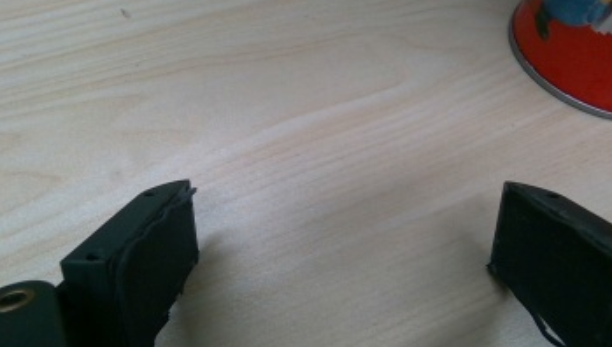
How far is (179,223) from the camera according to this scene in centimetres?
8.0

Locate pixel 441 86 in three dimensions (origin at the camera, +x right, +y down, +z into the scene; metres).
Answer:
(0.047, -0.030, 0.131)

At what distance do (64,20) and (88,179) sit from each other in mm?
77

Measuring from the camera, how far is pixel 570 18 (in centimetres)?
11.3

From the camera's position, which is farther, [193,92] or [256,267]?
[193,92]

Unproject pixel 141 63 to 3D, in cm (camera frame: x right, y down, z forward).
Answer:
(-5.9, -3.9, 13.8)

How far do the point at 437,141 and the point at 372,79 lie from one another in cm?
3.2

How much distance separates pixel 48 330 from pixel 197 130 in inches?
3.17

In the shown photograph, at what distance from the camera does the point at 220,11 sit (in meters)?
0.152

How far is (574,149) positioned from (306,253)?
0.298 feet

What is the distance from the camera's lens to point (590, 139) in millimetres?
120

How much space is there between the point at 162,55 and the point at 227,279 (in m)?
0.088

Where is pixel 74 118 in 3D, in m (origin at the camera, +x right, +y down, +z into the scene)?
(-0.076, -0.018, 0.126)

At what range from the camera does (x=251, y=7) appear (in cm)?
15.3

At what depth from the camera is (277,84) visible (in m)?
0.132

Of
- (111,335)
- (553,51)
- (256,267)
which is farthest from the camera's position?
(553,51)

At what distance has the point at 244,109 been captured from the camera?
127 mm

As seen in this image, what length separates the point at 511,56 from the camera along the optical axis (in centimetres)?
13.9

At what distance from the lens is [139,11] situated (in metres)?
0.153

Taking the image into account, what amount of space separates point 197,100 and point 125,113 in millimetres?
24

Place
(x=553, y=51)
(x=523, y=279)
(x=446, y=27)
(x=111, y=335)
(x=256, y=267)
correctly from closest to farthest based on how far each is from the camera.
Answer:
(x=111, y=335), (x=523, y=279), (x=256, y=267), (x=553, y=51), (x=446, y=27)

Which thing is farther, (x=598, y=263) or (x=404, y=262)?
(x=404, y=262)

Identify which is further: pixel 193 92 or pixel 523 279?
pixel 193 92
